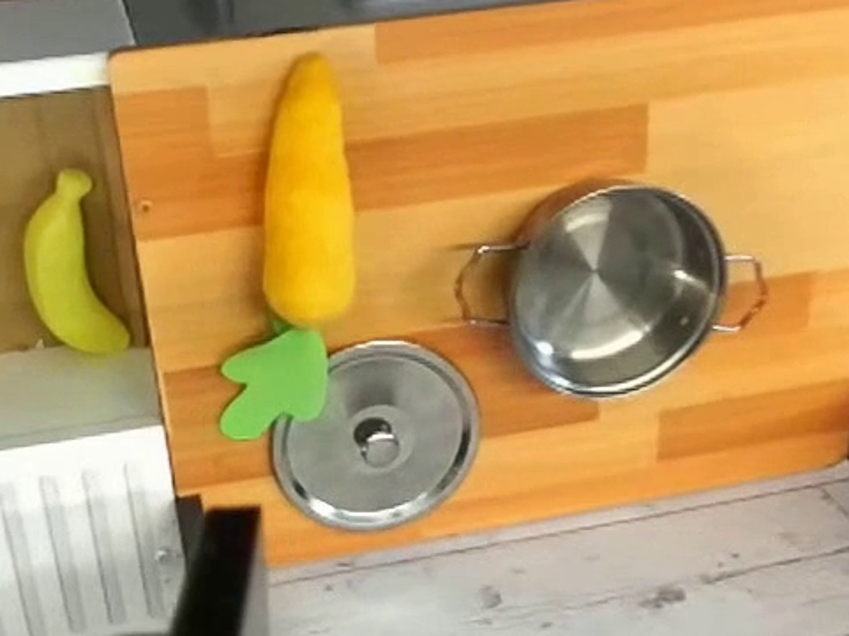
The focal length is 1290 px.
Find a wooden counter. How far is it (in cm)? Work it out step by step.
Location: (793, 69)
Edge pixels: (560, 4), (619, 503)
Span in pixels = sqrt((619 - 560)^2 + (503 - 4)^2) = 502 px
Actual span ≈ 23.9 cm
Distance = focal length * actual span / span in pixels = 1290 * 23.9 / 502 = 61.4 cm
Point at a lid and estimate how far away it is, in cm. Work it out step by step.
Location: (403, 481)
Edge pixels: (315, 519), (445, 360)
Span in pixels = sqrt((445 - 315)^2 + (519 - 360)^2) = 205 px
Actual span ≈ 9.5 cm
Distance = focal length * actual span / span in pixels = 1290 * 9.5 / 205 = 59.8 cm
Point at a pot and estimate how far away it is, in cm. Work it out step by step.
Location: (618, 290)
Edge pixels: (514, 344), (711, 223)
Span in pixels = sqrt((711 - 514)^2 + (344 - 223)^2) = 231 px
Actual span ≈ 9.8 cm
Distance = focal length * actual span / span in pixels = 1290 * 9.8 / 231 = 54.7 cm
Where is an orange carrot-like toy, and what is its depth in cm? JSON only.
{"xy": [309, 193], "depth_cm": 51.3}
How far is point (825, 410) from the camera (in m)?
0.64
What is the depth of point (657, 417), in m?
0.62
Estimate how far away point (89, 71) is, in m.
0.52
